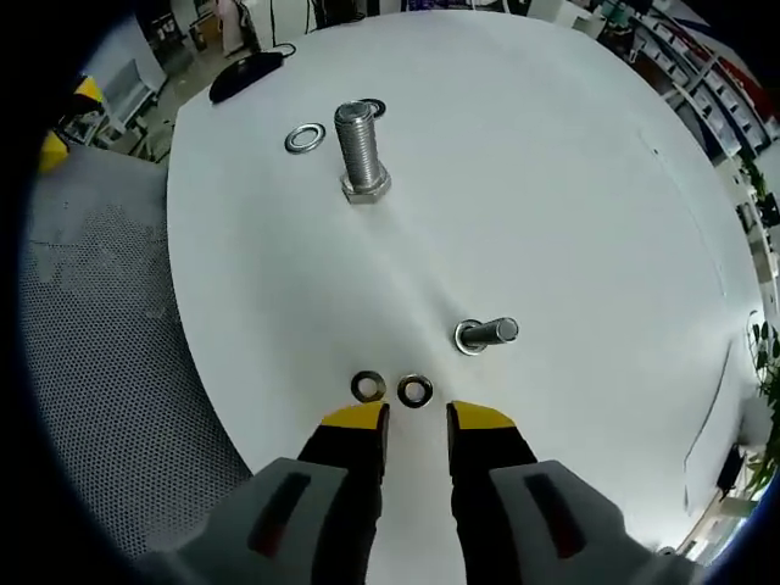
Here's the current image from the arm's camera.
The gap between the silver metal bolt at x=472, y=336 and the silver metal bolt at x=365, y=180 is 9.0 cm.
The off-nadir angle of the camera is 13°.
